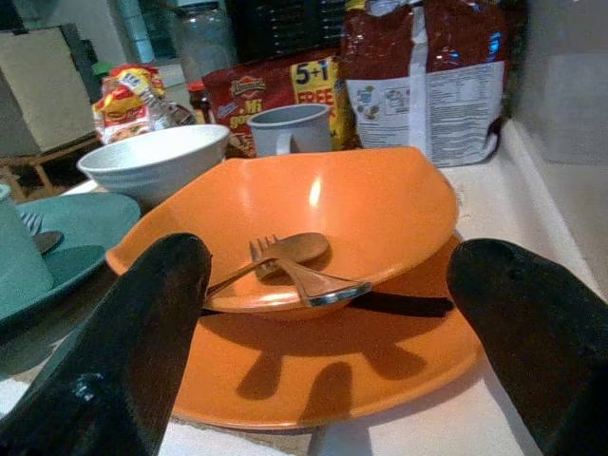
Prompt: Give the depth of pixel [284, 230] relative to the camera. Give it in cm.
Response: 28

Prompt: Depth of pixel [437, 435] from the viewer in cm?
Response: 14

Prompt: quick check: pixel [459, 29] or pixel [480, 407] closer to cam?
Response: pixel [480, 407]

Prompt: Tell me the distance between the camera and pixel [434, 104]. Give it in cm.
Response: 36

